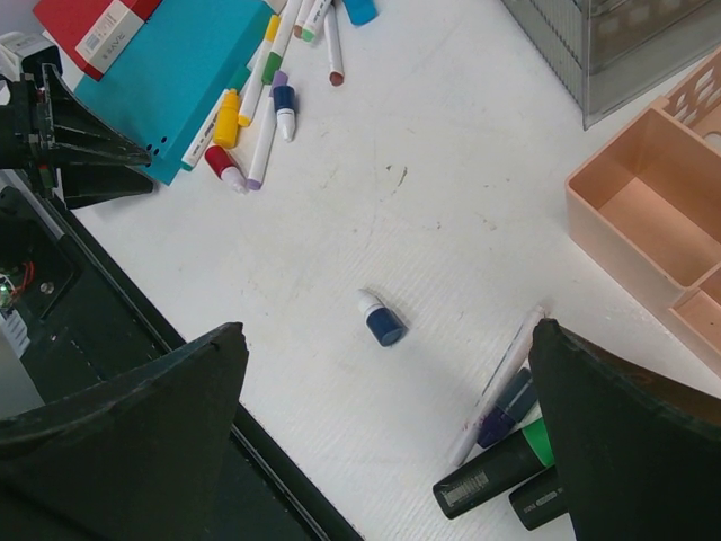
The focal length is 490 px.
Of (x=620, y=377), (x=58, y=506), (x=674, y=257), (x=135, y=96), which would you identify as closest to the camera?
(x=58, y=506)

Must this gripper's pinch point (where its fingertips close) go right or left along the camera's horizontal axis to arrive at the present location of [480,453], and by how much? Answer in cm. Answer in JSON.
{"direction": "right", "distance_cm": 7.1}

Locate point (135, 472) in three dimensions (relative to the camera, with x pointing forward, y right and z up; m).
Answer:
(0.088, -0.039, -0.036)

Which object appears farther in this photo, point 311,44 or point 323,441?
point 311,44

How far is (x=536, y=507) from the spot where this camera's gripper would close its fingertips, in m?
0.213

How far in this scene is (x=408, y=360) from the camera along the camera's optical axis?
362 mm

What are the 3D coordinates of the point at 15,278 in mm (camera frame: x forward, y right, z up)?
(568, -387, -10)

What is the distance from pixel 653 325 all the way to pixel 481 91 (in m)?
0.223

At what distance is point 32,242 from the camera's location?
57.1cm

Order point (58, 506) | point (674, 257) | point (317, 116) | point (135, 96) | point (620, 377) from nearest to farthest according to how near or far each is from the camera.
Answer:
point (58, 506)
point (620, 377)
point (674, 257)
point (317, 116)
point (135, 96)

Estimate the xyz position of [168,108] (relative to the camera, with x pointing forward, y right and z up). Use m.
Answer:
(0.517, -0.198, 0.168)

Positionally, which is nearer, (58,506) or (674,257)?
(58,506)

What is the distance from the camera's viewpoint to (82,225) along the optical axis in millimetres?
556

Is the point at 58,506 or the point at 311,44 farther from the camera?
the point at 311,44

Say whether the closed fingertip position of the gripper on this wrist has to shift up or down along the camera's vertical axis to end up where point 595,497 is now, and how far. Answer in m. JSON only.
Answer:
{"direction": "down", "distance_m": 0.029}

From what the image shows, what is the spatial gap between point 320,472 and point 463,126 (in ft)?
0.964

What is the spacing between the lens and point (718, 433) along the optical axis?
6.2cm

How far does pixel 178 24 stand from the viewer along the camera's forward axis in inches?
21.84

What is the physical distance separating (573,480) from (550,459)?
8.02 inches

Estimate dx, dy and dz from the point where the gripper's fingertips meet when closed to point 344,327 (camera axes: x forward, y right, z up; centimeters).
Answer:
(24.2, -2.1, -2.6)

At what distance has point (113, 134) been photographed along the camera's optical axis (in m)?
0.472

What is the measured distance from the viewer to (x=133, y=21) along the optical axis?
591mm

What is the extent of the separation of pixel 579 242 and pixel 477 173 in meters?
0.098

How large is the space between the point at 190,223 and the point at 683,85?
1.372 feet

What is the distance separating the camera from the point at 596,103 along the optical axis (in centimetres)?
32.7

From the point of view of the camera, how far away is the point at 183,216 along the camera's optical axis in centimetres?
49.5

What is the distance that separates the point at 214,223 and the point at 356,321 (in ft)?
0.602
